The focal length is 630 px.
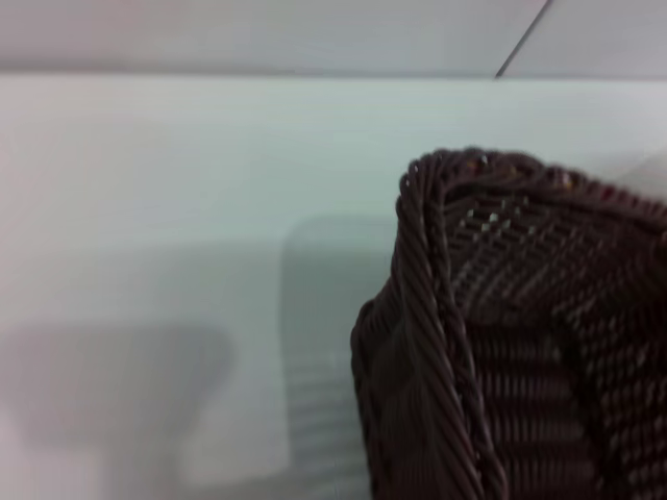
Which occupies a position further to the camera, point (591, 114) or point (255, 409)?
point (591, 114)

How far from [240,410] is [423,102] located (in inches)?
10.34

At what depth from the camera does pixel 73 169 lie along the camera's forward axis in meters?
0.37

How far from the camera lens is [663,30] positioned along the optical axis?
485 millimetres

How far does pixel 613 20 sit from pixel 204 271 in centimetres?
34.4

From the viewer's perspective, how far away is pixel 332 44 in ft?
1.39

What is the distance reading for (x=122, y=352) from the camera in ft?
1.06

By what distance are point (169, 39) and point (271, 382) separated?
21.9cm

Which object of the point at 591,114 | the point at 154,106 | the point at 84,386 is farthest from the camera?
the point at 591,114

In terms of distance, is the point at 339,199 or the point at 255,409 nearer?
the point at 255,409

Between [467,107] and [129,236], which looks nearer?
[129,236]

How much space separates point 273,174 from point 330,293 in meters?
0.09

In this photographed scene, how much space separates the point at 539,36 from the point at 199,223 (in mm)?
283

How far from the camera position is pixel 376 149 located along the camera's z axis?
1.435 feet

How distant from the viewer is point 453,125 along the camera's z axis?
0.47 m

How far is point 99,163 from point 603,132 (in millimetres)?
379

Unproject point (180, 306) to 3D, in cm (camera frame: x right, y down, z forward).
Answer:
(-7.8, 2.9, 34.3)

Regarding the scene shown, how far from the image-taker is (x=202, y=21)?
0.39 metres

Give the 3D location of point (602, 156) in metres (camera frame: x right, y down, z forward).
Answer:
(0.213, -0.074, 0.494)

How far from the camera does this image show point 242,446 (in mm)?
320

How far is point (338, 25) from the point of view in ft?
1.35

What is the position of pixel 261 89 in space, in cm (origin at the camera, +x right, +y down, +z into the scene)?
(-4.4, -11.1, 43.1)

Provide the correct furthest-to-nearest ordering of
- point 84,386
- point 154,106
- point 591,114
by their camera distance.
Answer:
1. point 591,114
2. point 154,106
3. point 84,386
